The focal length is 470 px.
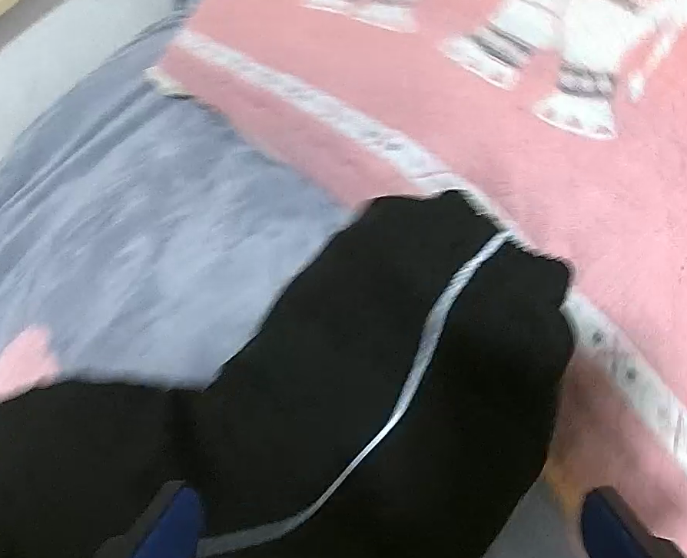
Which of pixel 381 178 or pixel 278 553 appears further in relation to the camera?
pixel 381 178

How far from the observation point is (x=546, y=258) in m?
0.196

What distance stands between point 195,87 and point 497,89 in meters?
0.346

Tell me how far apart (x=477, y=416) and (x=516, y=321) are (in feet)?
0.143

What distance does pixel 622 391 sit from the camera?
180 millimetres

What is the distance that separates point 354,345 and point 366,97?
16.0cm

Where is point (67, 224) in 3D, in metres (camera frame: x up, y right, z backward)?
(0.073, -0.314, -0.474)

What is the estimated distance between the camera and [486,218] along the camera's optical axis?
0.212 metres

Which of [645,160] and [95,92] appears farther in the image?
[95,92]

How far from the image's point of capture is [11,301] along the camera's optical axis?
0.451m

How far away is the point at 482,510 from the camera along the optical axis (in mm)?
184

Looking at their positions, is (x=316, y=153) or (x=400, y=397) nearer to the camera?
(x=400, y=397)

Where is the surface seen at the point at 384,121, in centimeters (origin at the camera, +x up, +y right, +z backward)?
(9.6, 2.3, -27.7)

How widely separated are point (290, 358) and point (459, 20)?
0.215m

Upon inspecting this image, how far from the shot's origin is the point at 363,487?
20.0 centimetres

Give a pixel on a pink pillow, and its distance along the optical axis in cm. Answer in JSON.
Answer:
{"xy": [626, 151], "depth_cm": 18.9}

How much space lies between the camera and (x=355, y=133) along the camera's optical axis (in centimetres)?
29.5

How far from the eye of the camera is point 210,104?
447 millimetres
